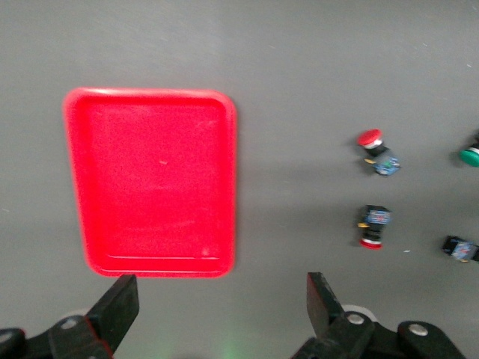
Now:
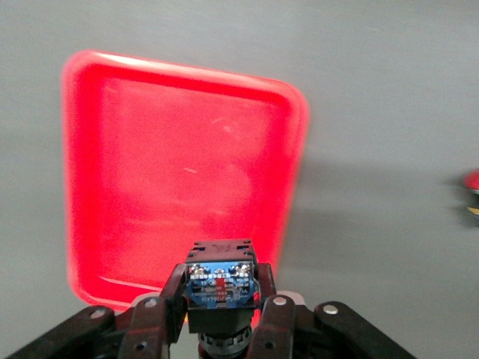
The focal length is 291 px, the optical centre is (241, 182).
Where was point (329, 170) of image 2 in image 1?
[261, 147]
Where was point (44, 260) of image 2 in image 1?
[64, 248]
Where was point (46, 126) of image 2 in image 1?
[54, 145]
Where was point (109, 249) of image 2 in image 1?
[112, 231]
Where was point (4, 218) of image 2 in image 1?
[31, 219]
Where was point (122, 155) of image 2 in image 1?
[112, 158]
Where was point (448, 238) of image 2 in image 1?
[357, 184]
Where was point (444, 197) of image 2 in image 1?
[346, 154]
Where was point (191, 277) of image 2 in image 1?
moved
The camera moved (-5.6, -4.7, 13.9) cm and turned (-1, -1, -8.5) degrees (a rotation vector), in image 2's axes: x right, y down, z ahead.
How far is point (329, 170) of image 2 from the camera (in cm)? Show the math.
Match in image 1: (261, 147)
Lens distortion: small
Corrected for the turn = (261, 147) rotated by (1, 1, 8.5) degrees = (271, 146)
Shift in x = 271 − 329 = -58 px
Pixels from centre = 271 − 241 = 30 px
Depth = (focal length × move right − pixels from centre × move ahead) / shift = (291 × (-5.6) − 30 × 13.9) / (-58) = (-1629.6 − 417) / (-58) = -2046.6 / (-58) = 35.3 cm
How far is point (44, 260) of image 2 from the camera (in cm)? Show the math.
Match in image 1: (64, 248)
Lens distortion: small
Corrected for the turn = (64, 248) rotated by (1, 1, 8.5) degrees = (64, 216)
Shift in y = 216 − 260 = -44 px
Pixels from centre = 216 − 182 = 34 px
Depth = (focal length × move down − pixels from centre × move ahead) / shift = (291 × (-4.7) − 34 × 13.9) / (-44) = (-1367.7 − 472.6) / (-44) = -1840.3 / (-44) = 41.8 cm
